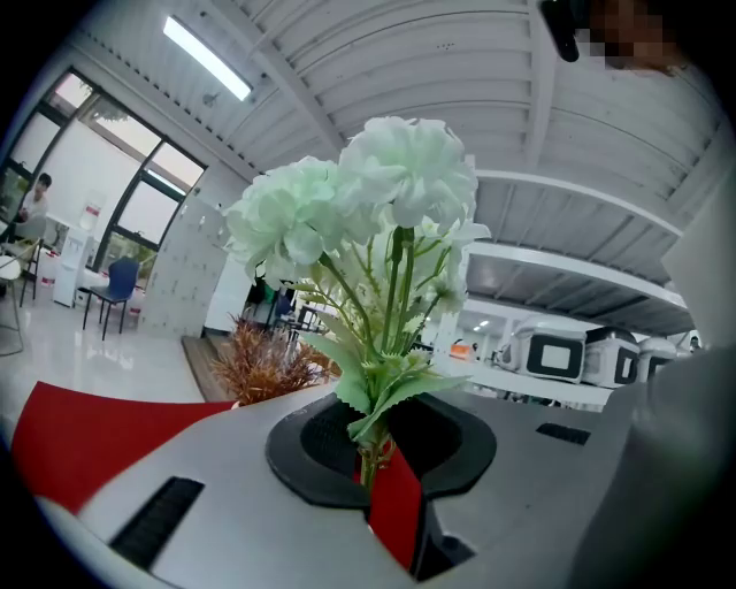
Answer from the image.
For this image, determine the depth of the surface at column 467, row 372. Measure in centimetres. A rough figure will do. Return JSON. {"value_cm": 47}
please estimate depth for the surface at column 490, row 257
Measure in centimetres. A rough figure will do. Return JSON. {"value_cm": 54}
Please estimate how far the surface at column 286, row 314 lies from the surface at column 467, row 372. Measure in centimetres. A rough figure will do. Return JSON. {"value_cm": 327}
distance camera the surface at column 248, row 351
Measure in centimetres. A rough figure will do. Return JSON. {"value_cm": 24}
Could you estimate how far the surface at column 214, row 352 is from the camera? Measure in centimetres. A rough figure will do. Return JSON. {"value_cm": 154}
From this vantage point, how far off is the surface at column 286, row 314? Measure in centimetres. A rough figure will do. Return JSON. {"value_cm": 312}
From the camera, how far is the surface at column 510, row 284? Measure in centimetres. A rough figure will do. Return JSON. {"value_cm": 74}
